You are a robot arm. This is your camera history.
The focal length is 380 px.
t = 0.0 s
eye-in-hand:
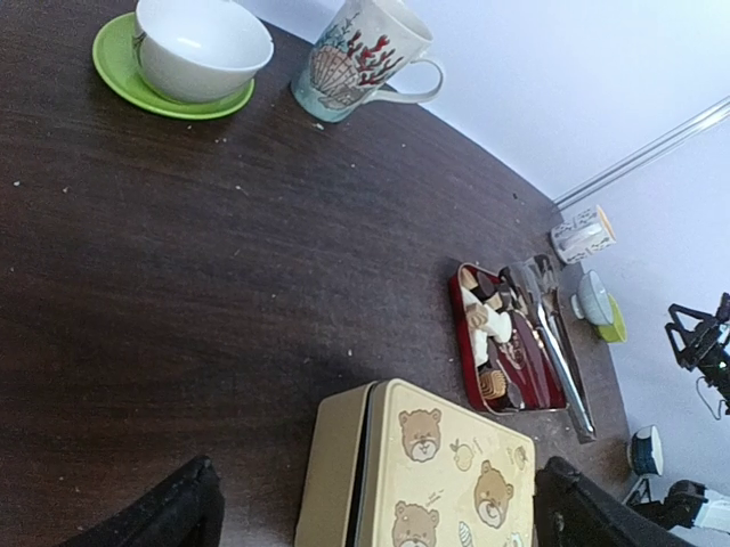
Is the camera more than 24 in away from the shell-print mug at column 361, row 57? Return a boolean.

False

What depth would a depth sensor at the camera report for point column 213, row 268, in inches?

Around 9.4 in.

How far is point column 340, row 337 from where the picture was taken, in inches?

Looks like 11.2 in.

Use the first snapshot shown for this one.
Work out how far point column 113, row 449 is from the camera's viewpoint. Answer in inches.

6.0 in, roughly.

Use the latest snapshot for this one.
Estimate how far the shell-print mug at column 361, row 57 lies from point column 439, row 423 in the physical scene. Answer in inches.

Around 12.3 in, point to point.

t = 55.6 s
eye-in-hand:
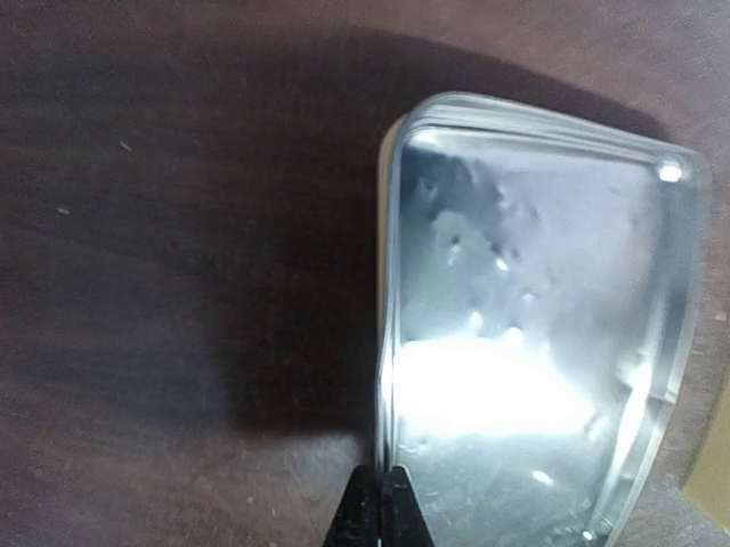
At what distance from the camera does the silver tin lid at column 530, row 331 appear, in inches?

I'd say 4.4 in.

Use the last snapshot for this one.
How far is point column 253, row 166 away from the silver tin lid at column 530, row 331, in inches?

About 3.7 in apart.

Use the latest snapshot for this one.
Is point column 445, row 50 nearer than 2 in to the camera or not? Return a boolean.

False

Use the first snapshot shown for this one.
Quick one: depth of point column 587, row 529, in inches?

I'd say 2.5 in.

